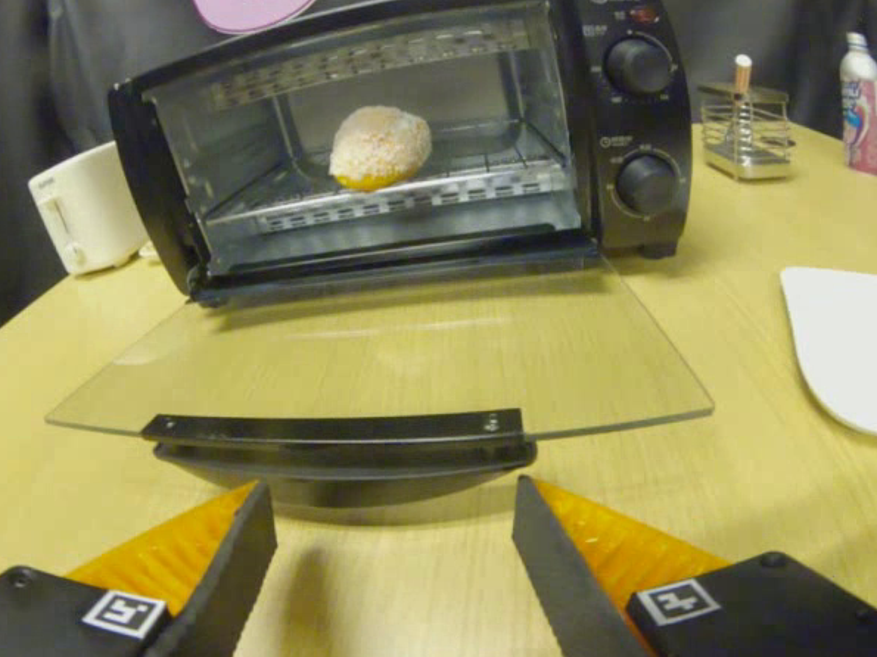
- How much is the width of the round sugared bun?
- 2.3 inches
- how far away is the black toaster oven from the camera in this shot
- 8.7 inches
- Which of the white appliance and the round sugared bun is at the greater distance from the camera?
- the white appliance
